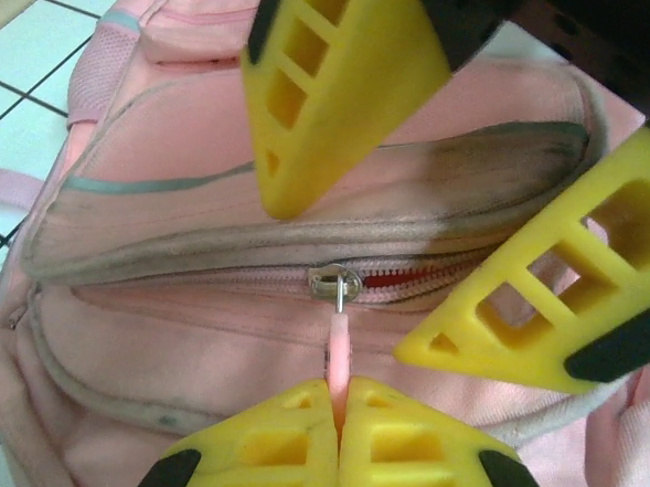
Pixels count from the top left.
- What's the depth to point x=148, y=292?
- 0.155 m or so.
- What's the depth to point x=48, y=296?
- 0.177 m or so.
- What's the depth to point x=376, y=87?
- 0.099 m or so.
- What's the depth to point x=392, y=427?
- 0.071 m or so.
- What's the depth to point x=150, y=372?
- 0.147 m or so.
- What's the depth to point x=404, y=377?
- 0.123 m or so.
